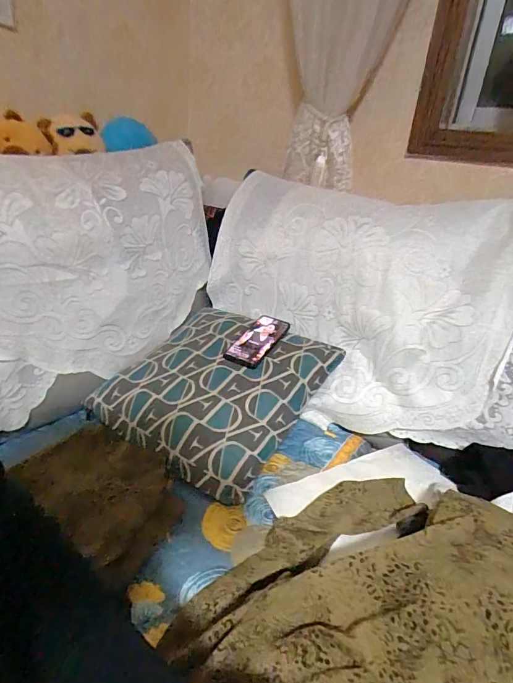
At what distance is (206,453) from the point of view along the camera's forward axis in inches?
25.10

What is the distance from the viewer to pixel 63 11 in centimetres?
90.4

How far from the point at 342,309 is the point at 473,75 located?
72.3 cm

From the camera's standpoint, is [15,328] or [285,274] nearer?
[15,328]

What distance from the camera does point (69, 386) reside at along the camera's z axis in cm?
77.7

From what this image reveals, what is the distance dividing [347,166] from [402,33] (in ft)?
1.082

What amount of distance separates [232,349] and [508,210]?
61.5 centimetres

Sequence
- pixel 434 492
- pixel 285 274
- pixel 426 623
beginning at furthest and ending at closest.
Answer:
pixel 285 274 > pixel 434 492 > pixel 426 623

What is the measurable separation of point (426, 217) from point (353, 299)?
8.71 inches

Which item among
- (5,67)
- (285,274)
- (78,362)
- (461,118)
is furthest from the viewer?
(461,118)

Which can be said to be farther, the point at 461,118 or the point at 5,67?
the point at 461,118

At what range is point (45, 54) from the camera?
956 millimetres

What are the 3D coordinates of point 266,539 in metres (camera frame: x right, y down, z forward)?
(0.014, 0.295, 0.584)

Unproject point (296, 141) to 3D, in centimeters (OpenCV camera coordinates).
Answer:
(10.7, -53.8, 105.4)

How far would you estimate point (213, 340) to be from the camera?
2.708 ft

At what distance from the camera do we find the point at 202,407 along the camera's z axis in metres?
0.685

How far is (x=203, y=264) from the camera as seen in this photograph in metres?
1.012

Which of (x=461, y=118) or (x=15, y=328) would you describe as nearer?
(x=15, y=328)

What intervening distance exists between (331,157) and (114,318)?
666 millimetres

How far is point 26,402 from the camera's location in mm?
727

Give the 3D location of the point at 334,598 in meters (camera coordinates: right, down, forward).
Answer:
(0.089, 0.296, 0.453)

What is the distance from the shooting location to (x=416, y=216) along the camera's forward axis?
0.810m

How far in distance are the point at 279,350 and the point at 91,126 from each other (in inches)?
28.51
